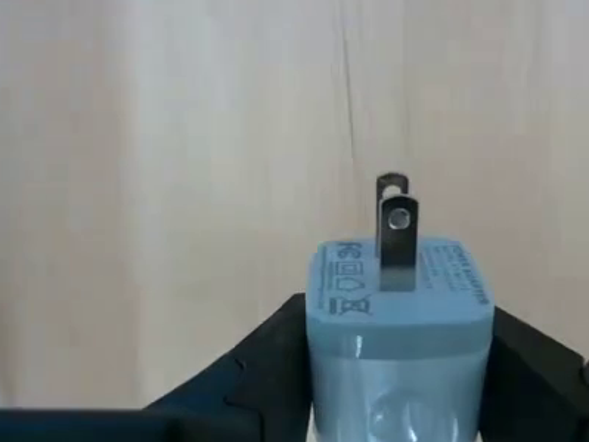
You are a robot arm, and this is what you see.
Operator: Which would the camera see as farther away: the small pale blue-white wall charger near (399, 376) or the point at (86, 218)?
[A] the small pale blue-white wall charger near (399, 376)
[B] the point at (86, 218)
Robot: B
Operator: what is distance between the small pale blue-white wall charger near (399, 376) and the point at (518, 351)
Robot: 0.021 m
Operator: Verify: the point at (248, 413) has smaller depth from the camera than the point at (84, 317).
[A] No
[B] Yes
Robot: B
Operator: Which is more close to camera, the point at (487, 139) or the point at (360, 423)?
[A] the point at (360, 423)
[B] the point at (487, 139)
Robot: A
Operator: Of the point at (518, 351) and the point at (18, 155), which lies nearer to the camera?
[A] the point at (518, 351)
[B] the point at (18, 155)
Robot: A
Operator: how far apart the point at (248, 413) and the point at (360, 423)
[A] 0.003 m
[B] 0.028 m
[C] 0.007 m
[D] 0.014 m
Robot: B
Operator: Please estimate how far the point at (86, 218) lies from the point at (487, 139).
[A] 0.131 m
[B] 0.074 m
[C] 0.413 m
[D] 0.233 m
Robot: A
